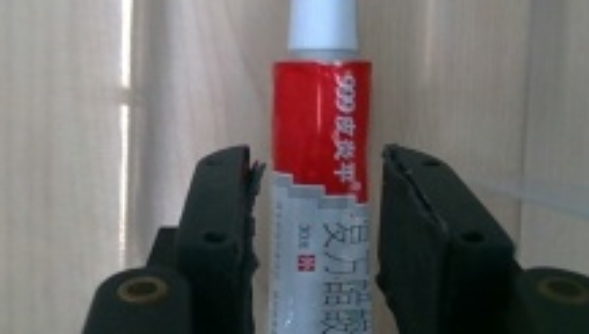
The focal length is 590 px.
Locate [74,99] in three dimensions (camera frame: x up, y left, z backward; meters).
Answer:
(0.016, 0.052, -0.137)

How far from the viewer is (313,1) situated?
0.096 m

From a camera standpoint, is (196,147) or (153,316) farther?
(196,147)

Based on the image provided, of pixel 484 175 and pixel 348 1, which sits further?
pixel 484 175

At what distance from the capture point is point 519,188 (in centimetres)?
14.8

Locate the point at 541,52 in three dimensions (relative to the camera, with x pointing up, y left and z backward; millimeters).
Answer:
(28, -59, -146)

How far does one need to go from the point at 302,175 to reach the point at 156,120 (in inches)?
2.26

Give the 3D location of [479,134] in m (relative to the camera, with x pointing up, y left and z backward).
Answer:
(0.008, -0.044, -0.146)

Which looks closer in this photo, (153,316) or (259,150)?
(153,316)

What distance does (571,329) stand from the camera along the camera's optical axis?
6.6cm

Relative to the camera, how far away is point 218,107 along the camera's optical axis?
0.459ft

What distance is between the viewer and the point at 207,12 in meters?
0.138

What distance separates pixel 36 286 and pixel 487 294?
0.357ft

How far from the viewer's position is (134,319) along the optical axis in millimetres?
66

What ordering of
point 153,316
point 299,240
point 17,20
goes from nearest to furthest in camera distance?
point 153,316, point 299,240, point 17,20

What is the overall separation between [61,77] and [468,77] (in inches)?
3.83

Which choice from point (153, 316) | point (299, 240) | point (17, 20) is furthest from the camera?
point (17, 20)

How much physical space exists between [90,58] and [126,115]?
0.052 ft

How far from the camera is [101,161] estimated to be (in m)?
0.139

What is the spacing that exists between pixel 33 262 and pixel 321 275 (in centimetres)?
8.1

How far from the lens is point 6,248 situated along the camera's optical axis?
0.139 metres

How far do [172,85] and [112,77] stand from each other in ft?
0.047

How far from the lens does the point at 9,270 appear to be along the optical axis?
0.458 ft
